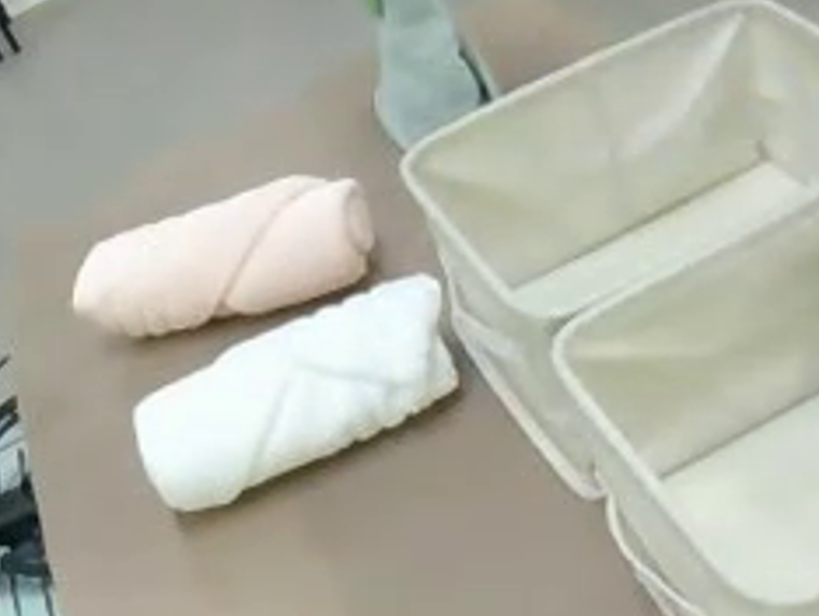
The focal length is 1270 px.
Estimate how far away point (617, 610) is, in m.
0.68
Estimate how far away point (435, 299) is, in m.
0.80
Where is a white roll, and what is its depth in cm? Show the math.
Location: (327, 379)
Edges: (146, 464), (439, 330)
Apparent span = sqrt((439 - 146)^2 + (464 - 330)^2) = 322 px
Real span: about 20.3 cm
Distance from the camera = focal length * real span / apparent span = 1270 * 20.3 / 322 = 80.1 cm
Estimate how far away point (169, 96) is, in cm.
326.1
